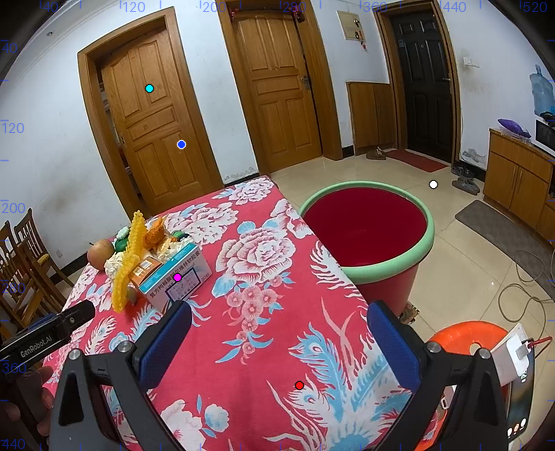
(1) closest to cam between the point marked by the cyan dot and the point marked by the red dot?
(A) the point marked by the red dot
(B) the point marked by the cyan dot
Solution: (A) the point marked by the red dot
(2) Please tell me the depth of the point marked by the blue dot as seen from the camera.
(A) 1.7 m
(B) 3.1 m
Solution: (A) 1.7 m
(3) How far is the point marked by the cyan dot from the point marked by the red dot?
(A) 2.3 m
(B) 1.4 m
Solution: (A) 2.3 m
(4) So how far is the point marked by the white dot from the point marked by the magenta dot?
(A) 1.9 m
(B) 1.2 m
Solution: (A) 1.9 m
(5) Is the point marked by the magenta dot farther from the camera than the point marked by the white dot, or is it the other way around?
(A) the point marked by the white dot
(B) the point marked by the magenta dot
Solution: (A) the point marked by the white dot
